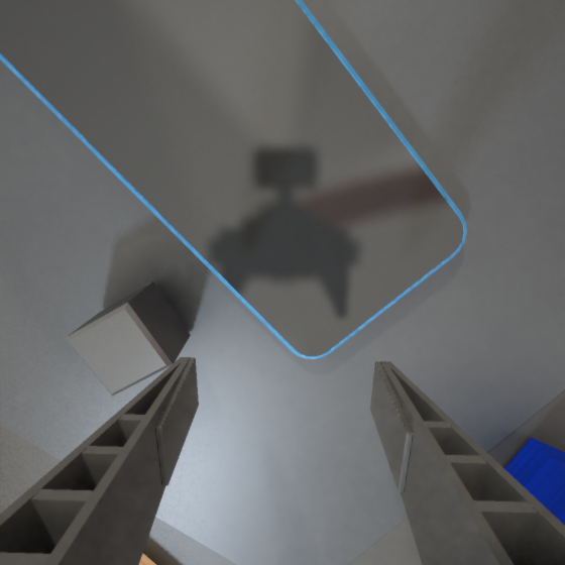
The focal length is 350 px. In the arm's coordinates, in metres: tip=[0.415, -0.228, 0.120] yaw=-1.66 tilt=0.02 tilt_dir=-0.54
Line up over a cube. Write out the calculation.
Cube: at (130, 339)
Spot straight below the gripper: (284, 332)
Gap right in the image ≈ -0.049 m
Gap up in the image ≈ 0.005 m
Image right, in the arm's axes = (cos(yaw), sin(yaw)) = (cos(-1.66), sin(-1.66)) = (-0.089, -0.996)
Image up, in the arm's axes = (-sin(yaw), cos(yaw)) = (0.996, -0.089)
Move = gap right × image right + gap up × image up = -0.049 × (-0.089, -0.996) + 0.005 × (0.996, -0.089) = (0.009, 0.048) m
New position = tip + move = (0.415, -0.228) + (0.009, 0.048) = (0.424, -0.180) m
Length of the move = √(0.009² + 0.048²) = 0.049 m
Lined up before the move (within 0.02 m)? 0.049 ≥ 0.02, so no
